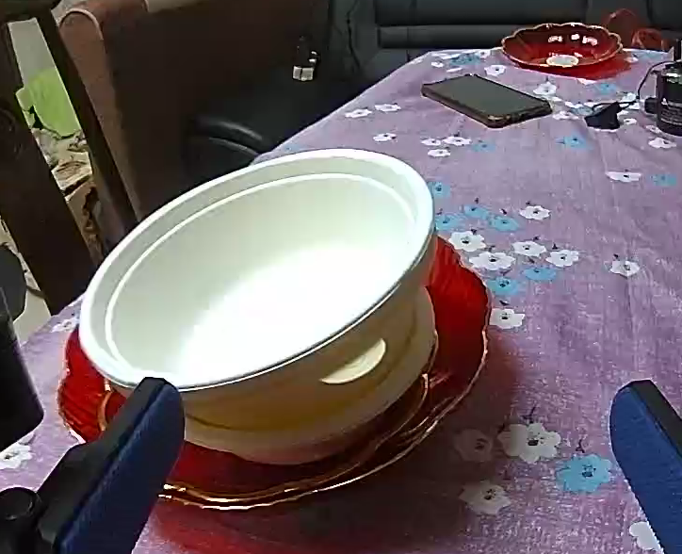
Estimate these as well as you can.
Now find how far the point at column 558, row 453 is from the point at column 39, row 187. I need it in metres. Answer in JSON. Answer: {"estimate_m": 0.790}
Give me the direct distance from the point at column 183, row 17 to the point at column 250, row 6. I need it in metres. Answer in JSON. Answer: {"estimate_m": 0.292}
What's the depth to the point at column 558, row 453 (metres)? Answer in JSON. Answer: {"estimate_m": 0.228}
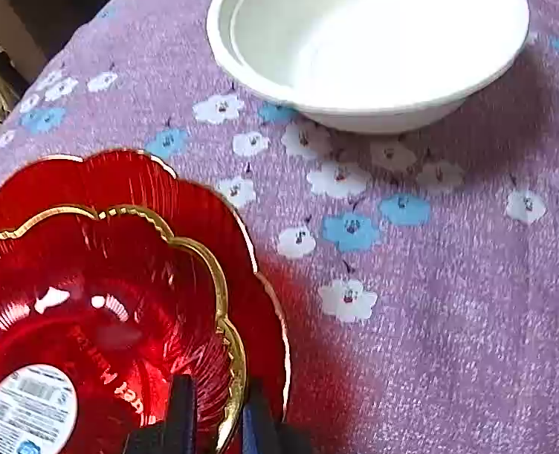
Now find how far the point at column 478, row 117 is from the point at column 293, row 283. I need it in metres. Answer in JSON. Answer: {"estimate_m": 0.123}
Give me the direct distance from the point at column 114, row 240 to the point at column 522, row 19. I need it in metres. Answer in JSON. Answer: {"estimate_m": 0.189}
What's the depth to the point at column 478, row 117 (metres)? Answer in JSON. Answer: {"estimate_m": 0.205}
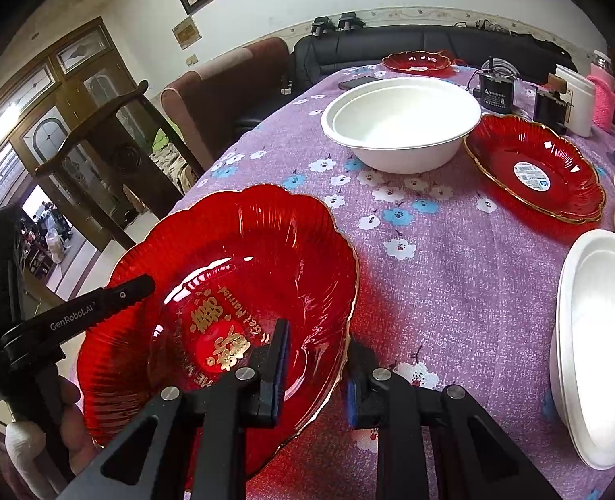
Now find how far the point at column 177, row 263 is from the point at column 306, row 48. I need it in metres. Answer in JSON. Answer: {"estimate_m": 1.592}
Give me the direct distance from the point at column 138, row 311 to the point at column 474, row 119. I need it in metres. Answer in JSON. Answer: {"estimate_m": 0.316}
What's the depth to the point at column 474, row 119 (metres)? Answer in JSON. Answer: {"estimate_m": 0.146}
